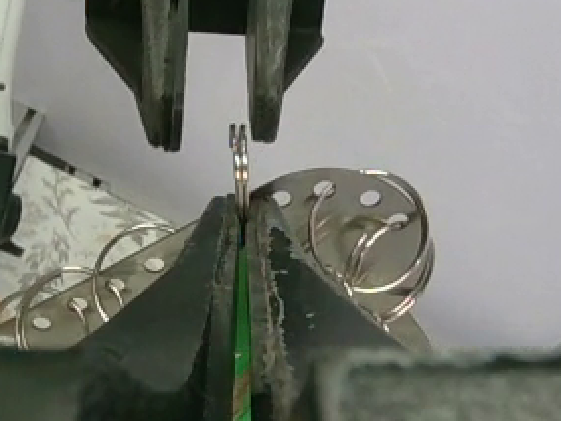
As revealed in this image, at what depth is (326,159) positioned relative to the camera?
0.86m

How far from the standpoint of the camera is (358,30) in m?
0.77

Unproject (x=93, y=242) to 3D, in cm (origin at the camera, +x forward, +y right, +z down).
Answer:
(72.9, -17.5, 2.9)

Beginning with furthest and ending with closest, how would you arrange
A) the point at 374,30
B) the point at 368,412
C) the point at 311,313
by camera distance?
the point at 374,30 → the point at 311,313 → the point at 368,412

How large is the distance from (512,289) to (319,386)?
3.236ft

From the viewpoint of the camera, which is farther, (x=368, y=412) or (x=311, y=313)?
(x=311, y=313)

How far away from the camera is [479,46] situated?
789 mm

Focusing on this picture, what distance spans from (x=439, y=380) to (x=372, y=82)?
0.79m

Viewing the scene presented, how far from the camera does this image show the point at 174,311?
0.09 meters

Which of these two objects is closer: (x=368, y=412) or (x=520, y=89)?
(x=368, y=412)

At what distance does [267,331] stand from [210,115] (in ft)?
2.46

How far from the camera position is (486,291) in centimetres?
97.9

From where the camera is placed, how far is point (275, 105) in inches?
6.48

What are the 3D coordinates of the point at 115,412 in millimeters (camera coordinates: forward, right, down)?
(36, -7, 9)

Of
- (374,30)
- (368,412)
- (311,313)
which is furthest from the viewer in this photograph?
(374,30)

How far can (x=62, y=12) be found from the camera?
2.479 ft

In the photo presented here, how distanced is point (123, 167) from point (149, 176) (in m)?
0.03

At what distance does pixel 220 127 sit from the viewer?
83.4 centimetres

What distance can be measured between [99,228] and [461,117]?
0.40 meters

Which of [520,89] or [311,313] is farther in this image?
[520,89]

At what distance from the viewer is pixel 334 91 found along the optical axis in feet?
2.67

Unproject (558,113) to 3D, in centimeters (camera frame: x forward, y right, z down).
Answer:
(83.8, 29.9, -10.5)

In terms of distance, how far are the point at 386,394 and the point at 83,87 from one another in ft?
2.66
